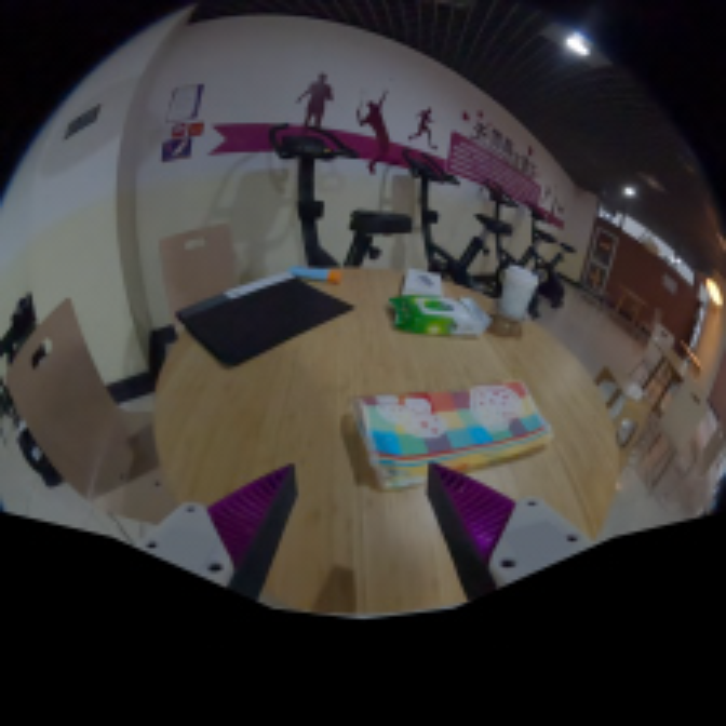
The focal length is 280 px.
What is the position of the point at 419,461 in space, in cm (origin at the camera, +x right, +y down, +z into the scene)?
(6.3, 11.1, 29.9)

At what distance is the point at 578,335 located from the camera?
3.062 m

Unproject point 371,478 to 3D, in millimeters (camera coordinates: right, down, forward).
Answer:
(8, 126, 291)

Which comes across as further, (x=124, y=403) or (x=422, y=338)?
(x=124, y=403)

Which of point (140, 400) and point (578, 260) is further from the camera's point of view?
point (578, 260)

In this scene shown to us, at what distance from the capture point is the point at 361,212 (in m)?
1.122

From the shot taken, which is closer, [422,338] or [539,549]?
[539,549]

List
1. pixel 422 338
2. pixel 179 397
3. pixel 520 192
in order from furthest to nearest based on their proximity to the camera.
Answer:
pixel 520 192 → pixel 422 338 → pixel 179 397

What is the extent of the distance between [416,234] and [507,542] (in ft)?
9.428

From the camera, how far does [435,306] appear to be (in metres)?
0.592

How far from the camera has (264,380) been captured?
39.5cm

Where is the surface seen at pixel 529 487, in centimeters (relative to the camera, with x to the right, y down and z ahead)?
(21.1, 15.9, 28.7)

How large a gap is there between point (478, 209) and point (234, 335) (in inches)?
133.52

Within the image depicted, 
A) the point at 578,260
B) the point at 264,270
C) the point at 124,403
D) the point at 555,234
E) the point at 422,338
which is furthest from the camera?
the point at 578,260

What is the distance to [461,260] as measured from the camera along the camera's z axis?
6.584 feet

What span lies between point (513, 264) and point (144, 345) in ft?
11.287

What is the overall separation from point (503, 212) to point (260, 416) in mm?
4108

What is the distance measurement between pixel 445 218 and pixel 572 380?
8.959 ft

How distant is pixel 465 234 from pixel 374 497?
133.58 inches

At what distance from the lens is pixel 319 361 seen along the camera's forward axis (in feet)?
1.481

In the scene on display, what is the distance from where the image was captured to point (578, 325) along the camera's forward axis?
3356 millimetres

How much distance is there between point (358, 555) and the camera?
0.216m

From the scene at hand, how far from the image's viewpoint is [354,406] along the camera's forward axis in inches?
13.71
